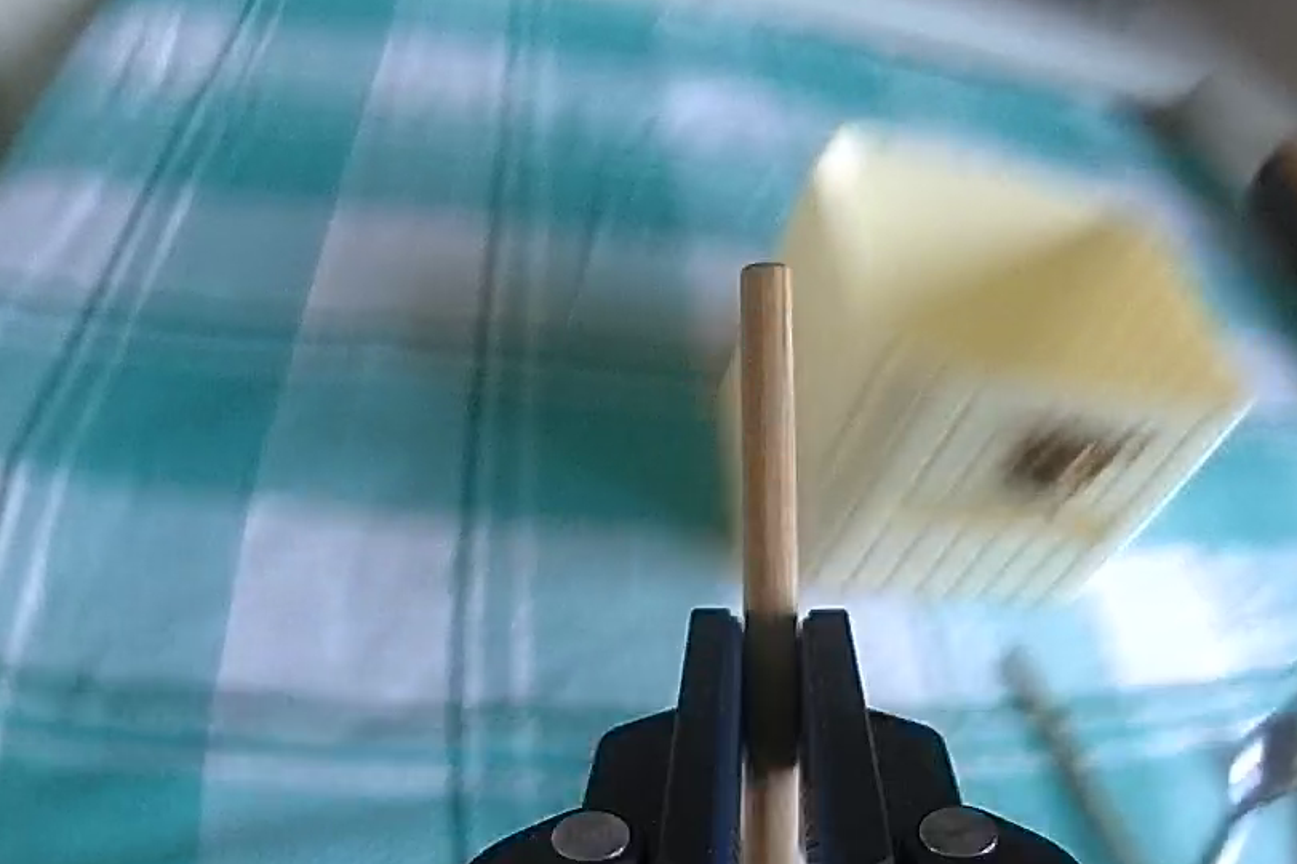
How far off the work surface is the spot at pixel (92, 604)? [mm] approx. 0 millimeters
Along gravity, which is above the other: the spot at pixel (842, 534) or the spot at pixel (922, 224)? the spot at pixel (922, 224)
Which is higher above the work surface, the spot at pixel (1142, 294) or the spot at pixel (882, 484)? the spot at pixel (1142, 294)
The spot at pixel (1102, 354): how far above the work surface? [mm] approx. 76 millimeters
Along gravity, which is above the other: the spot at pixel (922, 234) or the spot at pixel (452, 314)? the spot at pixel (922, 234)
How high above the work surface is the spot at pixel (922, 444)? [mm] approx. 93 millimeters
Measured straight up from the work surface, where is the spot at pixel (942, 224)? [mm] approx. 97 millimeters
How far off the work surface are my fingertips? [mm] approx. 186 millimeters
